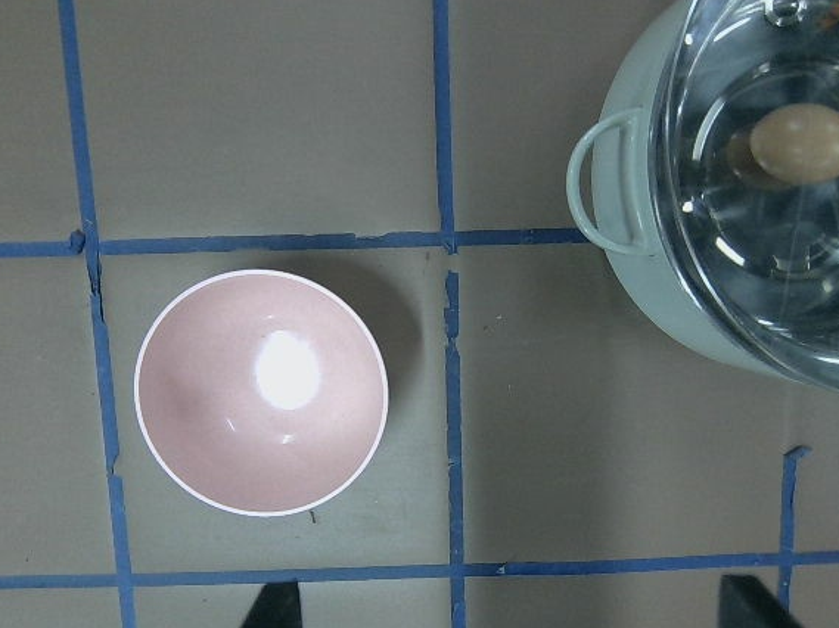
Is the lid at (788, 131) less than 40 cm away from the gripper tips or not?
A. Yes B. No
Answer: A
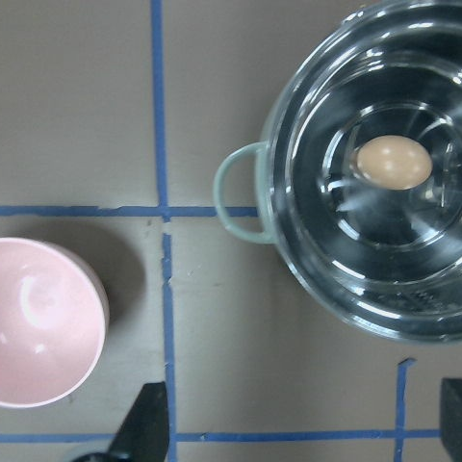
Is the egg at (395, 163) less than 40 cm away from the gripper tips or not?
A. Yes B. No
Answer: A
